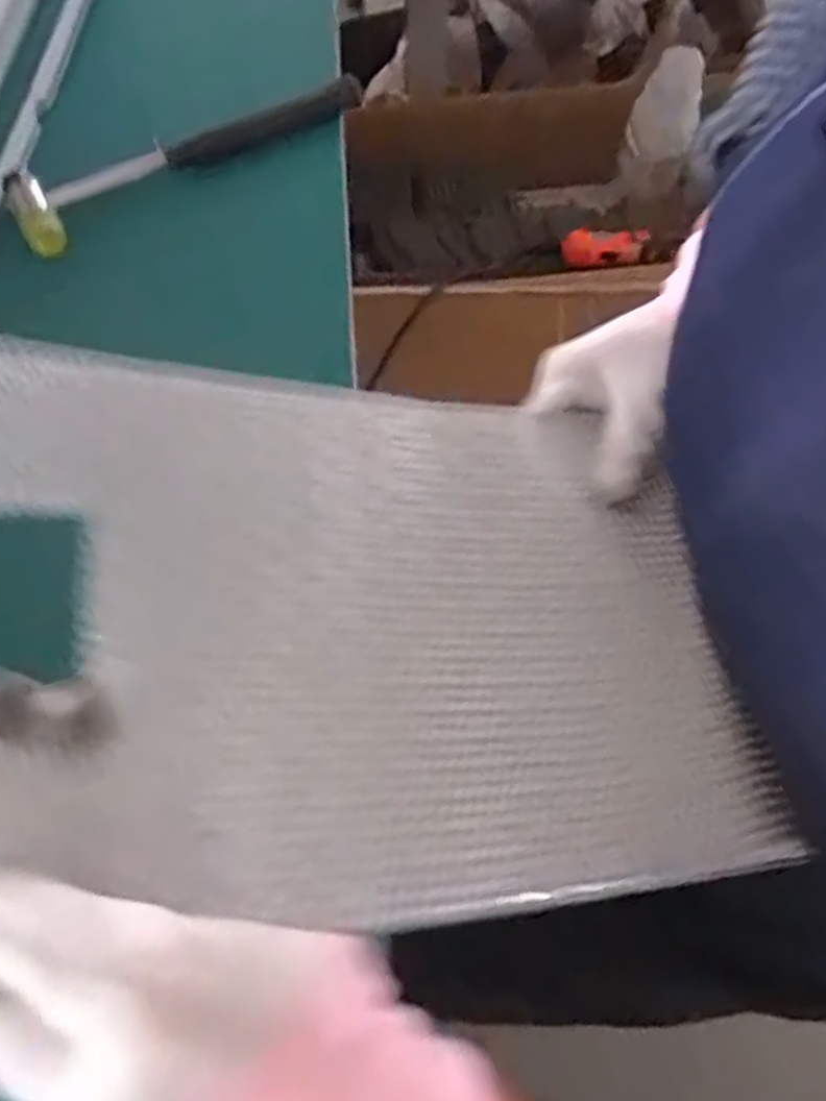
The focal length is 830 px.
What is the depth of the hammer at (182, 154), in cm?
53.9
